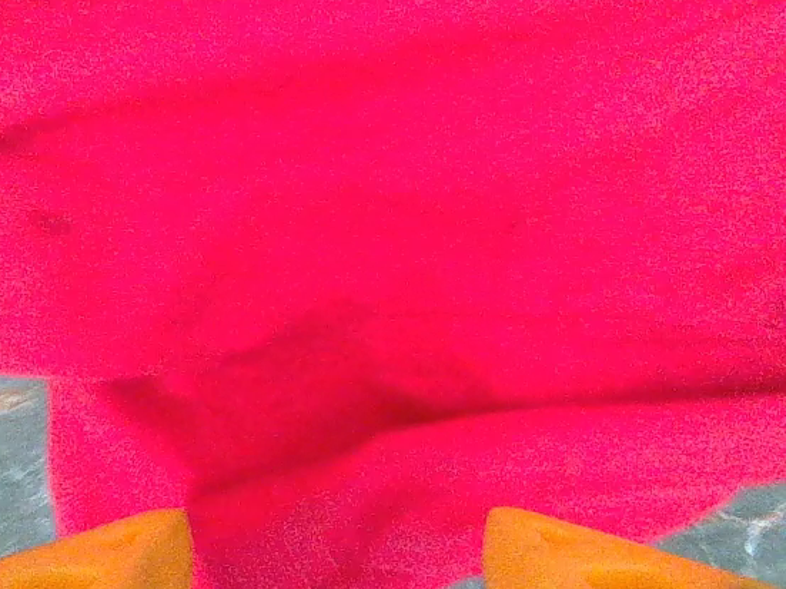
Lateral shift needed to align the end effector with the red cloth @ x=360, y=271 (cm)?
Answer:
Right 0.5 centimeters.
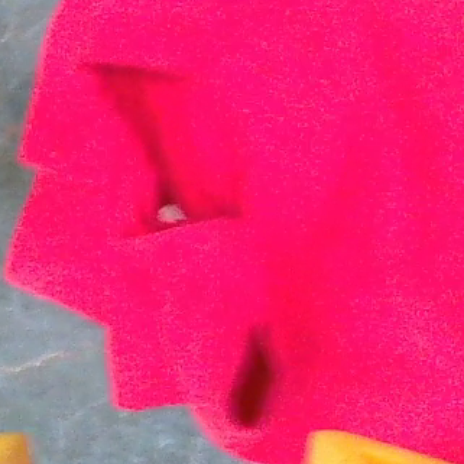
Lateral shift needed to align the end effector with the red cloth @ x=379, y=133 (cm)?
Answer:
Right 7.7 centimeters.
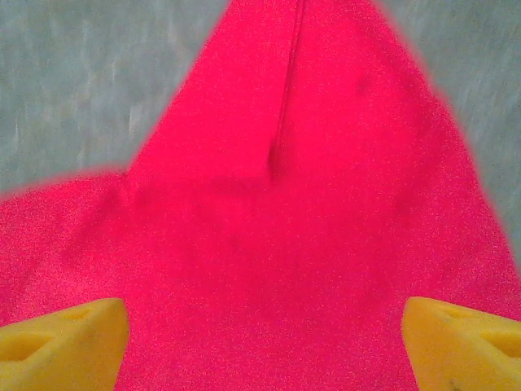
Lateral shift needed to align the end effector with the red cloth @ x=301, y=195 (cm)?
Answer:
Right 2.5 centimeters.
